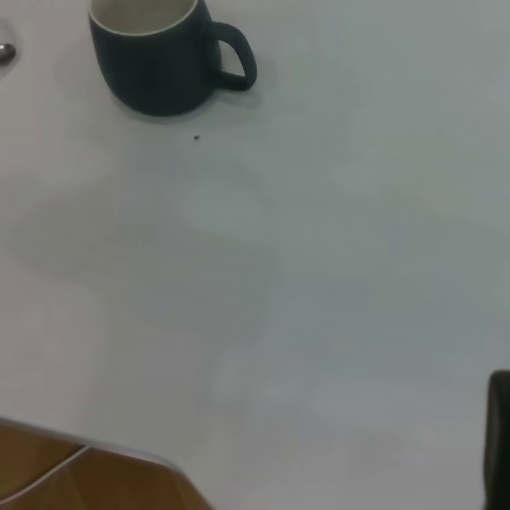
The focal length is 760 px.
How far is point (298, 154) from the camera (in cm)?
57.7
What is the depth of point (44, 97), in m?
0.62
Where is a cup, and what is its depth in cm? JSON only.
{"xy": [156, 33], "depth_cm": 52.9}
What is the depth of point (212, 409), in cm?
47.4
